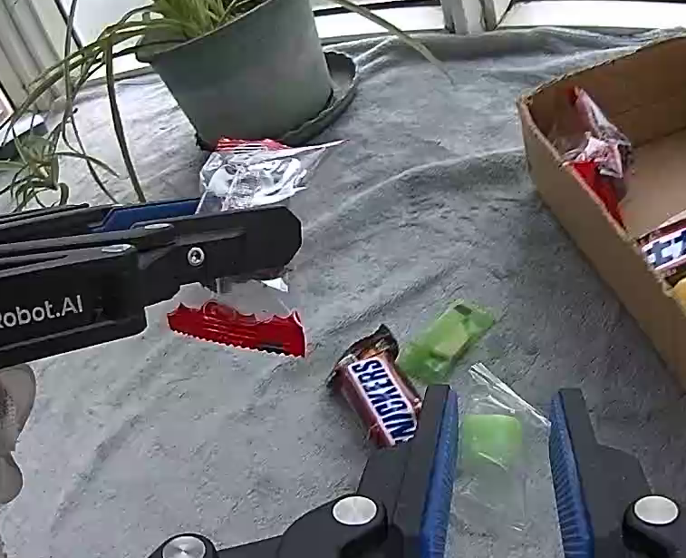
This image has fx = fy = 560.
Looking through the camera, the surface at x=236, y=275 is about 17.2 centimeters away.
The surface at x=538, y=239 is at a depth of 28.1 centimeters.
The distance between the lens and the surface at x=643, y=306 is 20.0 centimeters.
